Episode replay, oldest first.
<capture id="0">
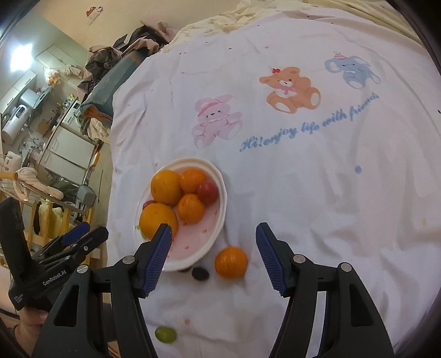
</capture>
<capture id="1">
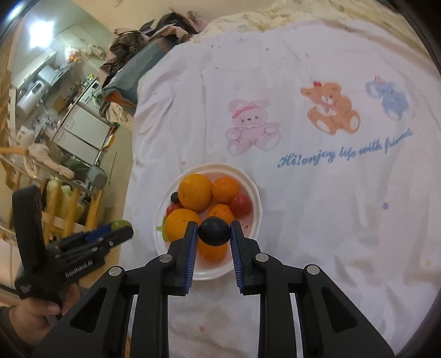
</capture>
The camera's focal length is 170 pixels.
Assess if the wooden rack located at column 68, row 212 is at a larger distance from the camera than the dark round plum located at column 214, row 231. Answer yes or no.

yes

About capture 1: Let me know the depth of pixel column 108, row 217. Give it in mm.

approx. 1353 millimeters

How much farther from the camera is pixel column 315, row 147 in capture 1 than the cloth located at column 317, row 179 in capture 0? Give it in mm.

35 millimeters

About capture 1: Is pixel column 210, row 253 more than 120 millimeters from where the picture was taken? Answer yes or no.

yes

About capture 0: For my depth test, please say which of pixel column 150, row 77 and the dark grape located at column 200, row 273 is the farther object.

pixel column 150, row 77

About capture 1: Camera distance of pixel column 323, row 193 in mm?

approx. 198 millimeters

